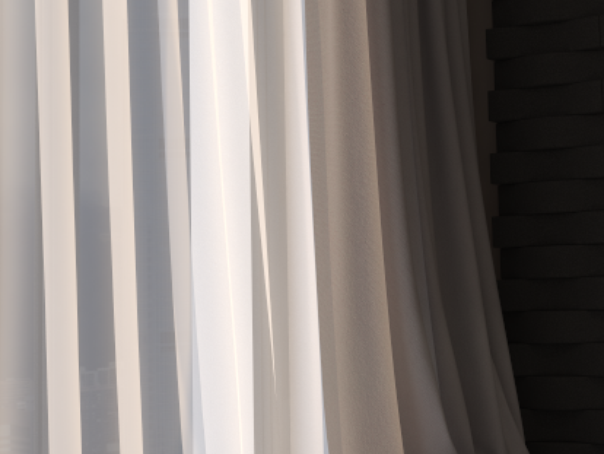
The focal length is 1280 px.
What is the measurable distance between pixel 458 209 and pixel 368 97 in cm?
55

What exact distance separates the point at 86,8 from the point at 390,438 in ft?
4.69

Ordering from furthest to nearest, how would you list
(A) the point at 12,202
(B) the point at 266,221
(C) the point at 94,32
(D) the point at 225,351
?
(B) the point at 266,221 → (D) the point at 225,351 → (C) the point at 94,32 → (A) the point at 12,202

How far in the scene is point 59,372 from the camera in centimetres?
237

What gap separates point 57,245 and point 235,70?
2.53ft

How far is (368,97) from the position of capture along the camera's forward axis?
11.2ft

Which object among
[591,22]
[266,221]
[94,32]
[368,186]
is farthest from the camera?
[591,22]

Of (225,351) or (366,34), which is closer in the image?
(225,351)

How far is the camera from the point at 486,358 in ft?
12.2

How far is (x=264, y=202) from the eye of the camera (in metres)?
3.16

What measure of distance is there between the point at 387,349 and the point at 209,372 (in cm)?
64

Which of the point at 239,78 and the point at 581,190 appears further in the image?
the point at 581,190

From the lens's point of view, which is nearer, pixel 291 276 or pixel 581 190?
pixel 291 276

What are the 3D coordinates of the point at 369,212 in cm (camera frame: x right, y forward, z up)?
(17, 338, 4)

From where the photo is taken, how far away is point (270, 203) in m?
3.17

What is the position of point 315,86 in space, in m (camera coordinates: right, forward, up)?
(0.03, 3.29, 0.35)

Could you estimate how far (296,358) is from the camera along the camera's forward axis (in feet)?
10.6

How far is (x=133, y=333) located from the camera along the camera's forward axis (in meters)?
2.54

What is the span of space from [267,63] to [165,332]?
77 cm

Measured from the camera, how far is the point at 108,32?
8.25 feet

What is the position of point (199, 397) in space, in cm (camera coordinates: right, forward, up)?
(-20, 274, -34)

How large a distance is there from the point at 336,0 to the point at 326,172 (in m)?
0.46

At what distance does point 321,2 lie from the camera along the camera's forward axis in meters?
3.31
